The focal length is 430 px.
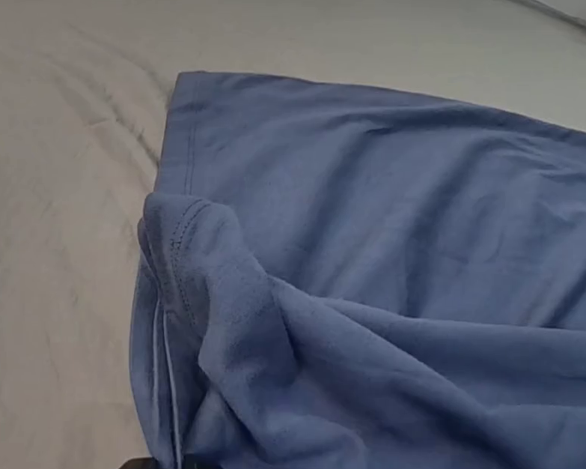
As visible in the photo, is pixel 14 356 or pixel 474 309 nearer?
pixel 14 356

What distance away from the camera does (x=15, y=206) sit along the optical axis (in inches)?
7.95

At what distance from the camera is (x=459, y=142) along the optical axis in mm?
291

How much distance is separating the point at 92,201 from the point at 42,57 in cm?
24.1

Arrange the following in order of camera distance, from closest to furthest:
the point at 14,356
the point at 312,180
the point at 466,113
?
the point at 14,356 < the point at 312,180 < the point at 466,113

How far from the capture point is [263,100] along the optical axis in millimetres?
298

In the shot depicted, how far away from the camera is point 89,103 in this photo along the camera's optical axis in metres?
0.285

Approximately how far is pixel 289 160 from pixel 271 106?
0.066 m

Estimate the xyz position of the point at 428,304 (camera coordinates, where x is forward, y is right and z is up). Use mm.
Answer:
(189, 63, -30)

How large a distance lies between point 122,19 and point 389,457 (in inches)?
19.34

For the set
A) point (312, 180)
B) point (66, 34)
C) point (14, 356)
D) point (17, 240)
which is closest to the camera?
point (14, 356)

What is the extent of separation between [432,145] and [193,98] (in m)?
0.170

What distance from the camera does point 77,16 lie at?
433 millimetres

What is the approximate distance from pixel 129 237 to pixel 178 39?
0.276m

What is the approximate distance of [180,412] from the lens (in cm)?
12.8

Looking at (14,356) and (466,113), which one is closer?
(14,356)

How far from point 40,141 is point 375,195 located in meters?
0.216

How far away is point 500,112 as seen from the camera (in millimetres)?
332

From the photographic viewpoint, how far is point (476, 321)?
18.5 centimetres

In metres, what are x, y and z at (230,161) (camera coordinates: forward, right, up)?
(0.242, -0.035, 0.042)

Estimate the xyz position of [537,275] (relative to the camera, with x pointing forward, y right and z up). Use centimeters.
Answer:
(21.3, 13.5, -1.8)

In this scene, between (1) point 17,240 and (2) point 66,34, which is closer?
(1) point 17,240

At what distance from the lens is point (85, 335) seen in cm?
15.8
